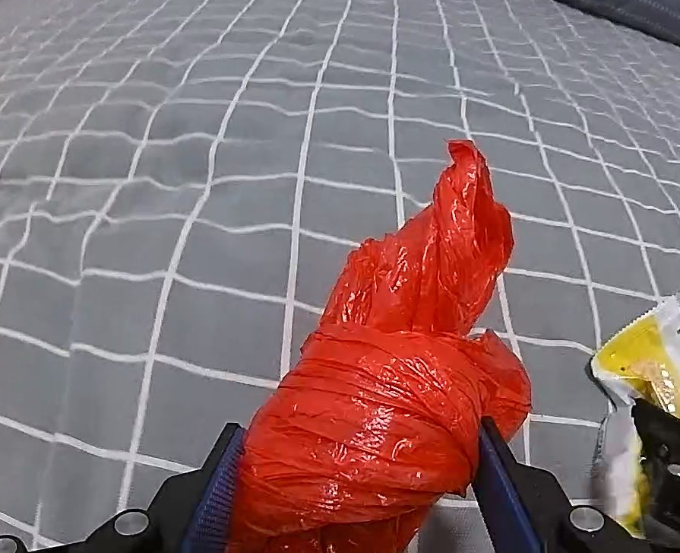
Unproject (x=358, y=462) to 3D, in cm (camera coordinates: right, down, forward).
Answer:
(0.3, 3.6, 8.7)

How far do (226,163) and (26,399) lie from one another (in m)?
0.151

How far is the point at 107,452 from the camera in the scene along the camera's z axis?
134 millimetres

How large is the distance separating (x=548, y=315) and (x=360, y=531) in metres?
0.144

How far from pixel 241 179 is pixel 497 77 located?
241 millimetres

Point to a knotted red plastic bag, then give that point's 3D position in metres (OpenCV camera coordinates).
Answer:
(361, 468), at (0.004, 0.037, 0.086)

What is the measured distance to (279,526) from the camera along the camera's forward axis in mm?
85

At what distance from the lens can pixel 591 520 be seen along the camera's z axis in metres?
0.065

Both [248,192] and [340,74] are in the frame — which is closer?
[248,192]

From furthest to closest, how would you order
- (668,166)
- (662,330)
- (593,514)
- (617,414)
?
1. (668,166)
2. (662,330)
3. (617,414)
4. (593,514)

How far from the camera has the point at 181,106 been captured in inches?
10.69

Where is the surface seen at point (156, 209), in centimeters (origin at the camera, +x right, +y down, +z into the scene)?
(-8.7, -3.3, 21.0)

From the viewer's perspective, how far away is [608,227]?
0.235 metres

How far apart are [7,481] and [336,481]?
0.444ft

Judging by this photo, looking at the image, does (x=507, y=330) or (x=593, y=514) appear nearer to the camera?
(x=593, y=514)

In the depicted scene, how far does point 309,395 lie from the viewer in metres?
0.097

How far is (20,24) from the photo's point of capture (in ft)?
1.350

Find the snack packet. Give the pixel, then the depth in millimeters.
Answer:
(675,354), 180 millimeters

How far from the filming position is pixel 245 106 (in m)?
0.272
